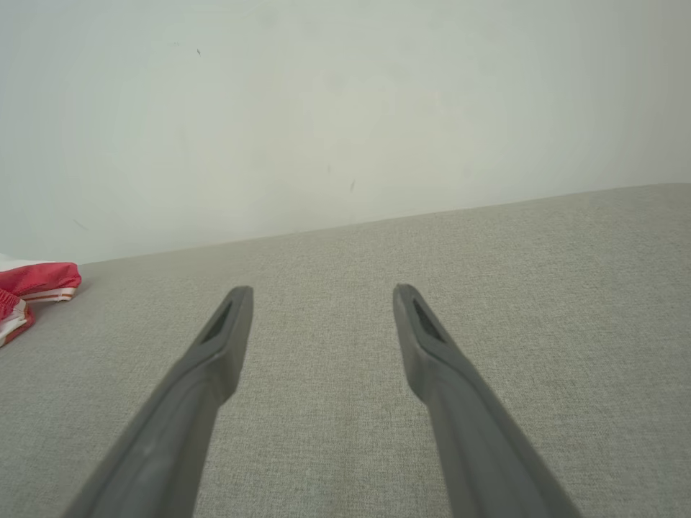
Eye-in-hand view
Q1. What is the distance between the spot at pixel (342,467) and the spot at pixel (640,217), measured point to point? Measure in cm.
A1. 35.5 cm

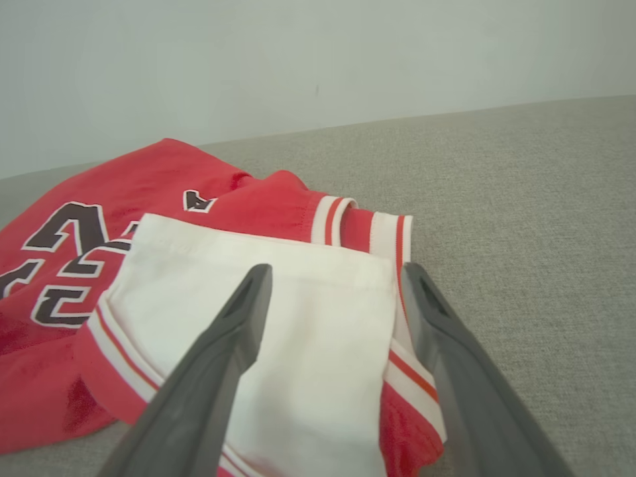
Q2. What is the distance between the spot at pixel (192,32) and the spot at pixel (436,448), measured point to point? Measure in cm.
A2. 55.2 cm

